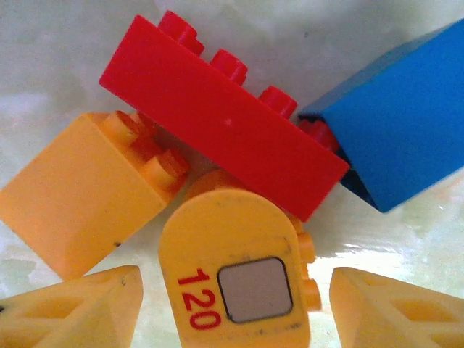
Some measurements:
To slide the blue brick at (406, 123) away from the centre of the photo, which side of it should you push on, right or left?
Left
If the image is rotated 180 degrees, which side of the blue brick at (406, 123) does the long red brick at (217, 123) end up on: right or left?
Right
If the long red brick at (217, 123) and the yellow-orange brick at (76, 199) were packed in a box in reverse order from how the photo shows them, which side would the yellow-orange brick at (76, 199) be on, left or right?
Right
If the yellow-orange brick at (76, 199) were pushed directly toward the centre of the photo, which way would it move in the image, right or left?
Right
